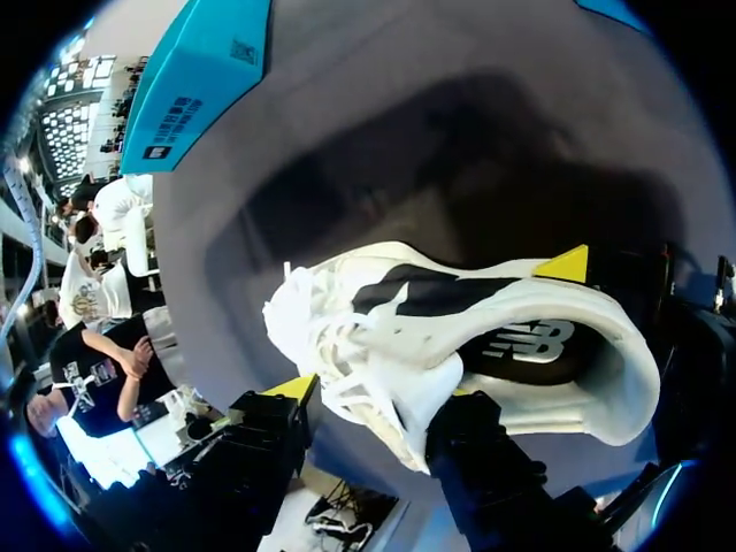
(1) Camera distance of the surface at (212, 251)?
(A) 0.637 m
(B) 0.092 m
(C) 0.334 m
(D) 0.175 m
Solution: C
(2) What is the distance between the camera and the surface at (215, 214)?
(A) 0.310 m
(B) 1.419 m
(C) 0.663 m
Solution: A
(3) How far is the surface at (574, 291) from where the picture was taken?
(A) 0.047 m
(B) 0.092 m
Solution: B
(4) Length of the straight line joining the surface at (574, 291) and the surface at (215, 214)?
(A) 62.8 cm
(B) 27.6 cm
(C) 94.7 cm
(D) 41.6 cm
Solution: D
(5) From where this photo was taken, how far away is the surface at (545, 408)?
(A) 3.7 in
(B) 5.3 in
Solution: A
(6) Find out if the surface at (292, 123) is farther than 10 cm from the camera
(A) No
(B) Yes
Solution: B
